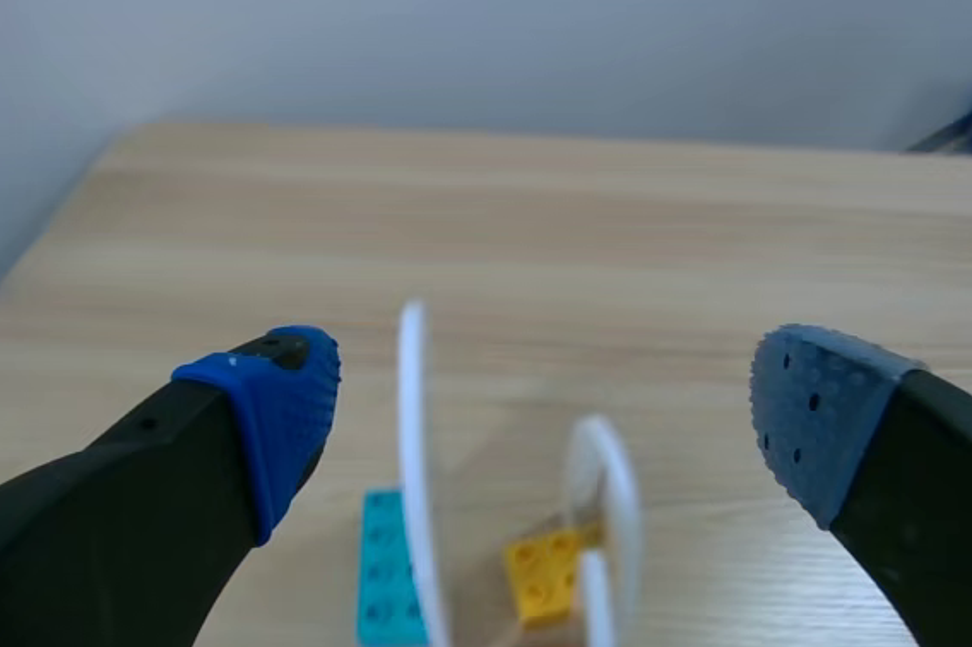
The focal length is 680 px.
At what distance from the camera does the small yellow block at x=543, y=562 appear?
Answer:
Close to 0.274 m.
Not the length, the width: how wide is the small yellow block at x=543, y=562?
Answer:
Approximately 0.025 m.
